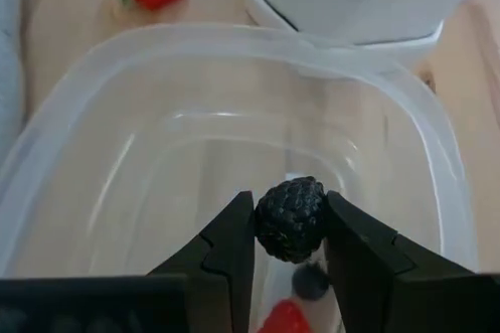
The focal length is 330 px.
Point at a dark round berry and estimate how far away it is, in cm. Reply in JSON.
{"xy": [311, 282], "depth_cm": 14.0}
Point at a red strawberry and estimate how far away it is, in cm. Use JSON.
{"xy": [286, 319], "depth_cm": 12.5}
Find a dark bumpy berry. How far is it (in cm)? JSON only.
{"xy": [288, 212], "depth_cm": 9.8}
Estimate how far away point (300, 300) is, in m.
0.144
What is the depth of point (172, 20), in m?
0.218
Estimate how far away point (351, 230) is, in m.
0.079
